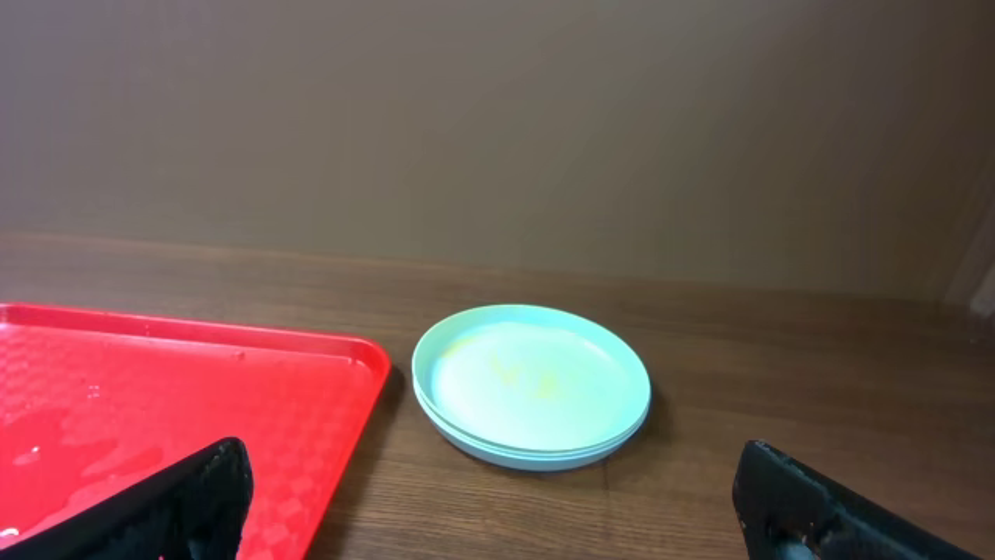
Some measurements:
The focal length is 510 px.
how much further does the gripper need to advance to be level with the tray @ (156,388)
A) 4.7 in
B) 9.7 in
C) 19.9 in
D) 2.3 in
B

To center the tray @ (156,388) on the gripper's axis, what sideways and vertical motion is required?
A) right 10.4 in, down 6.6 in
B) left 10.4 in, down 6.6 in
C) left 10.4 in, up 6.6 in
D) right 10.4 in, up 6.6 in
B

